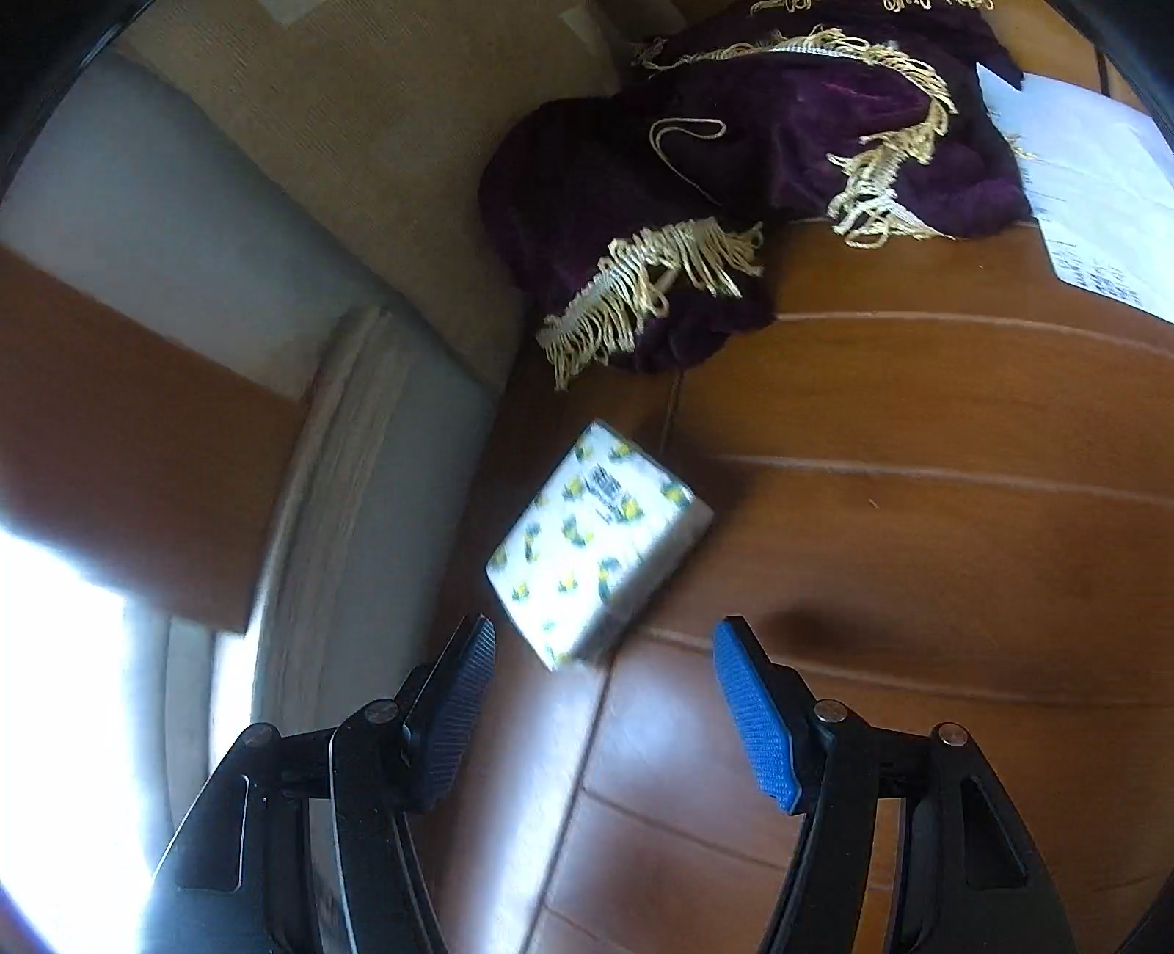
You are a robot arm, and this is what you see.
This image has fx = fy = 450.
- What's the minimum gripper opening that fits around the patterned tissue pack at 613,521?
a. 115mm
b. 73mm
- b
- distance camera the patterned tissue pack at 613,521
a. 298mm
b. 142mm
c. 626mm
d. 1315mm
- b
